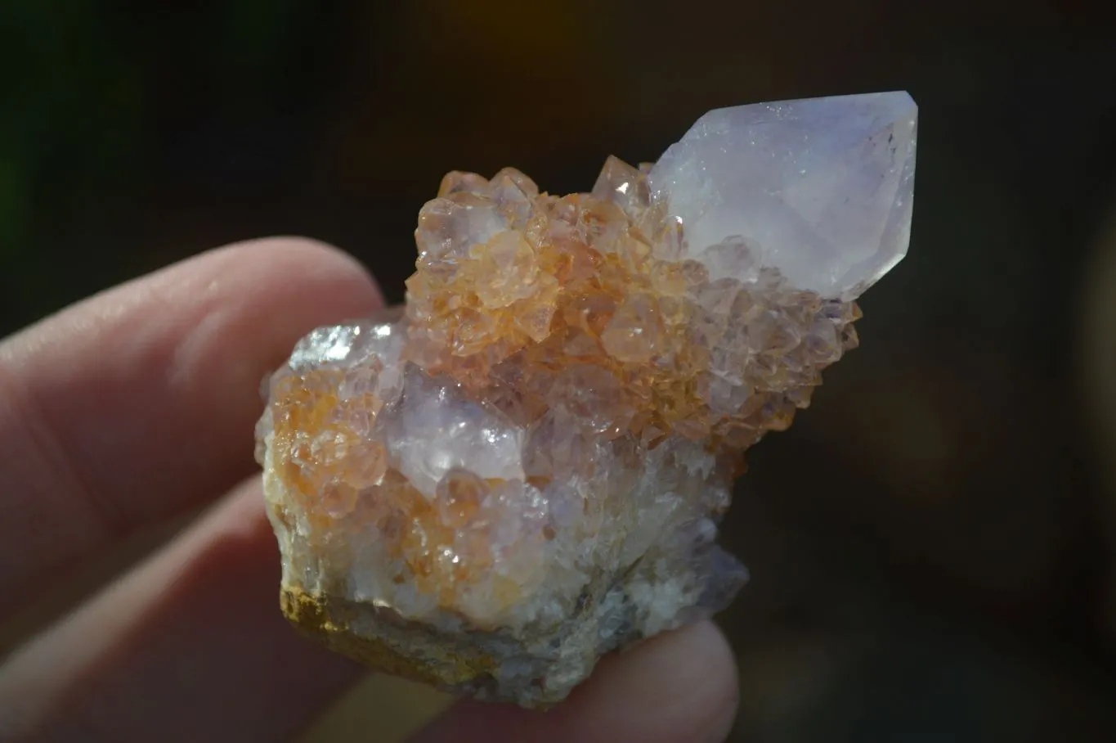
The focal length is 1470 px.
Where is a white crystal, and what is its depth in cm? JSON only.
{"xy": [800, 186], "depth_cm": 10.2}
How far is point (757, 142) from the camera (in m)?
0.102
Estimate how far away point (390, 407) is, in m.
0.104
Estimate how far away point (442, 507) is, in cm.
9.7
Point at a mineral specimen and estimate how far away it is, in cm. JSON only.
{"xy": [574, 397], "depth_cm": 10.3}
